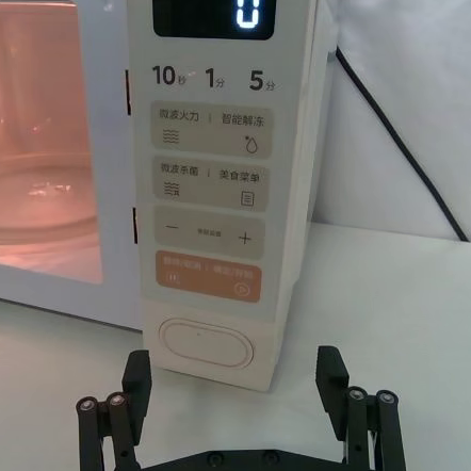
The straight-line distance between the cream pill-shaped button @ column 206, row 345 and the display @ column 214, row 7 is 7 inches.
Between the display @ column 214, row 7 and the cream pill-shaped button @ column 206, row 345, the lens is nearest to the display.
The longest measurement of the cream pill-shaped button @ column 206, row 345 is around 2 inches.
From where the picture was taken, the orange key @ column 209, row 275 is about 9 inches away.
